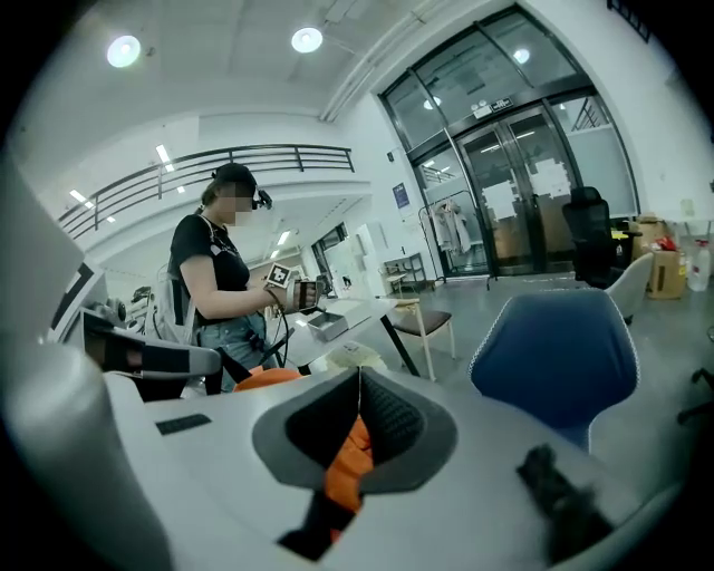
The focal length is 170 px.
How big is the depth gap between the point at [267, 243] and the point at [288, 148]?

6.3 feet

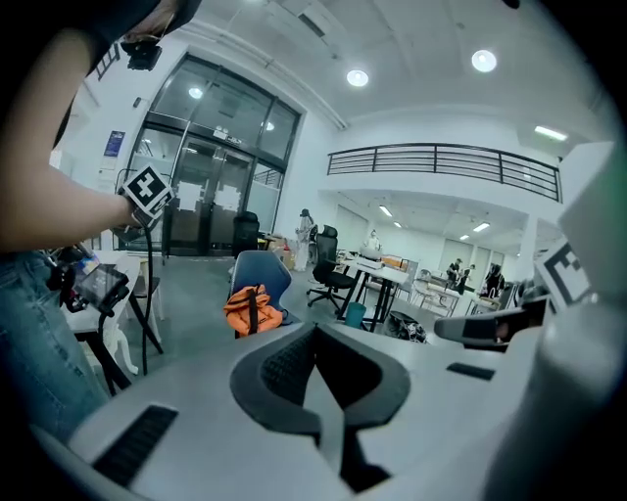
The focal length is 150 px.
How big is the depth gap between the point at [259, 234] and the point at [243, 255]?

9.3 feet

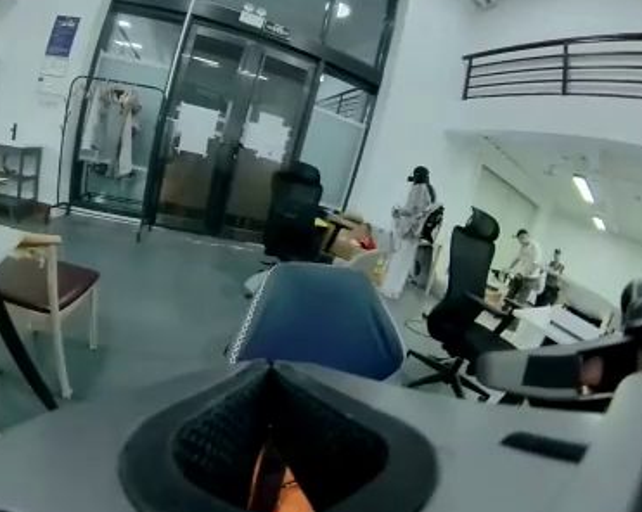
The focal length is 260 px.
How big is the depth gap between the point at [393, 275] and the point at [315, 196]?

2.4 feet

